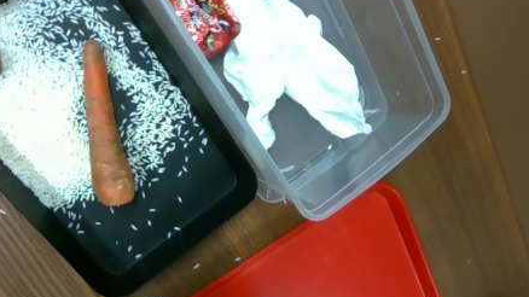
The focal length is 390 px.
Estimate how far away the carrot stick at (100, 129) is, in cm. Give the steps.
True size ≈ 13.0 cm
Edge pixels: (83, 59), (119, 204)
Apparent size = sqrt((119 - 83)^2 + (204 - 59)^2) = 149 px
Depth = focal length * true size / apparent size = 390 * 13.0 / 149 = 34.0 cm
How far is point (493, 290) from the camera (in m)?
0.600
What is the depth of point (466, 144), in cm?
52.3
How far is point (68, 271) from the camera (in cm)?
38.2
